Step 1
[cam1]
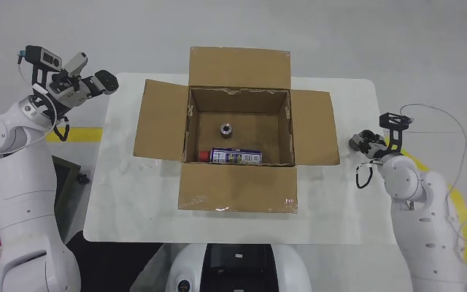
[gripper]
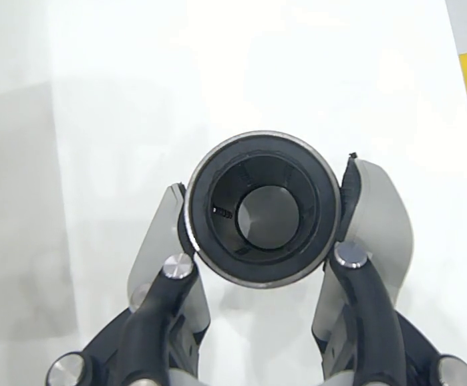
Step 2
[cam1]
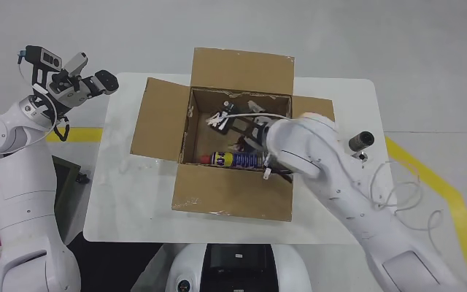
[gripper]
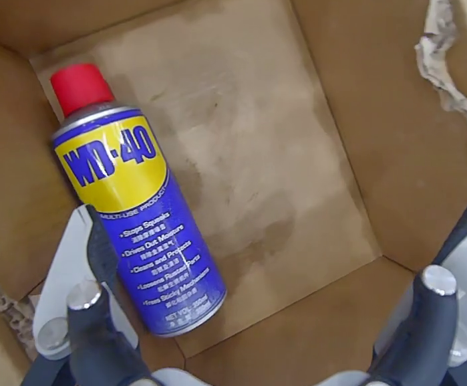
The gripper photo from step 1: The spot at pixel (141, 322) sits 8 cm from the camera.
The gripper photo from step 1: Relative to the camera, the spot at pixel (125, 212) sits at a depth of 20 cm.
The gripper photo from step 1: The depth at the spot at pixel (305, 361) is 17 cm.
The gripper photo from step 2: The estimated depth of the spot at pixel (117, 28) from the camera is 26 cm.
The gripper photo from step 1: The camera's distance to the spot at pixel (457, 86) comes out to 15 cm.
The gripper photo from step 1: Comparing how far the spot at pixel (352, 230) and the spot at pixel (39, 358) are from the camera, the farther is the spot at pixel (39, 358).
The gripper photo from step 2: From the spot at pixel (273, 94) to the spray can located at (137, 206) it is 15 cm.
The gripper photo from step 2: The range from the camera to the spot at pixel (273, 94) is 28 cm.
